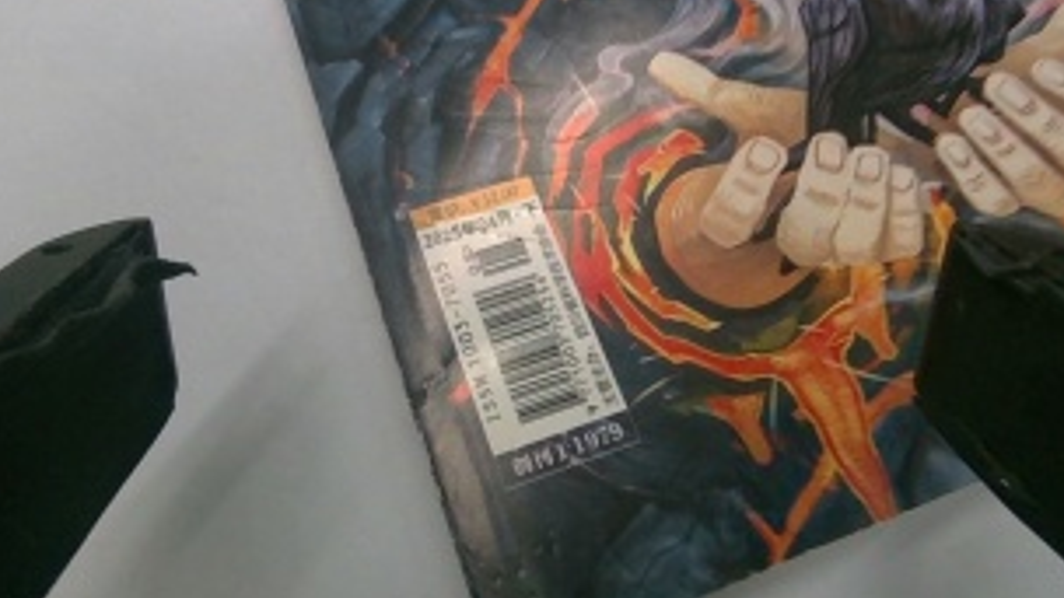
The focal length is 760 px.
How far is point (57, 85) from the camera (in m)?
0.138
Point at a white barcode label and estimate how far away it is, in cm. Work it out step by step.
Position in the image: (544, 393)
Opposite edges: (476, 193), (570, 464)
Apparent span = √((570 − 476)² + (464 − 193)²) = 287 px
True span ≈ 4.7 cm
Depth = focal length × true span / apparent span = 760 × 4.7 / 287 = 12.4 cm
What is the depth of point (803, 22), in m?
0.140
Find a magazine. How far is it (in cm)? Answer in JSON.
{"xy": [701, 57], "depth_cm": 13.8}
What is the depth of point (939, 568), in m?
0.109
